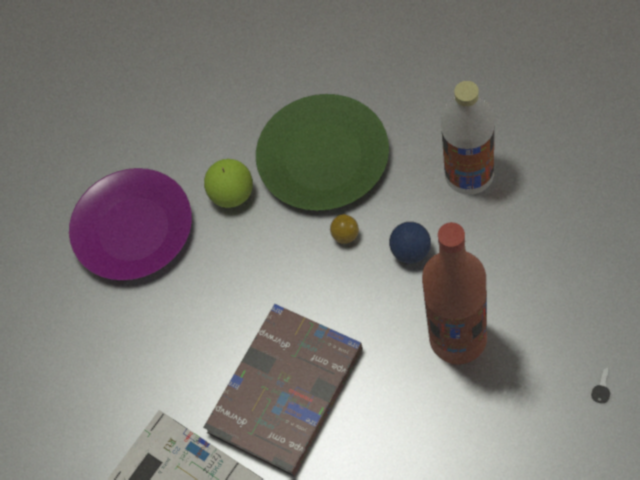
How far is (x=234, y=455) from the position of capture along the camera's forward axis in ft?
5.26

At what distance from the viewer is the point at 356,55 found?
1.86m

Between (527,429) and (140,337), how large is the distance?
0.53 m

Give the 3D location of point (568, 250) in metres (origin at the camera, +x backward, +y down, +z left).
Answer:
(-1.673, 0.014, -0.333)

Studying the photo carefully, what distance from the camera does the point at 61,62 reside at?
1918 mm

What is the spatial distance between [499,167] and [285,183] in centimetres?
30.1

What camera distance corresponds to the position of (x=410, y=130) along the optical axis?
1787mm

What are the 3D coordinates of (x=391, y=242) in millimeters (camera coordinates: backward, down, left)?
(-1664, 3, -95)

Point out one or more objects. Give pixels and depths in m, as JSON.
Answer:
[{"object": "ball", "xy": [344, 229], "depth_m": 1.687}, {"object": "bottle", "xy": [455, 299], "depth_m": 1.447}]

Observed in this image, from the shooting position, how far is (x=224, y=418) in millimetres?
1602

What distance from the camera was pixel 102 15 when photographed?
1.95m

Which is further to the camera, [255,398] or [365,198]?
[365,198]

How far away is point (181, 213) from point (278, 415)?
33.7 cm

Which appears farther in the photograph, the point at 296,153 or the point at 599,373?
the point at 296,153

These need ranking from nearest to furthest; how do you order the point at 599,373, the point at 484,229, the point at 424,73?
the point at 599,373, the point at 484,229, the point at 424,73

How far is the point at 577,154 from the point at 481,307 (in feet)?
1.17

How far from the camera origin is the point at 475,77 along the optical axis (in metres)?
1.81

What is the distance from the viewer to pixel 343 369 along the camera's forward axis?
1.61 metres
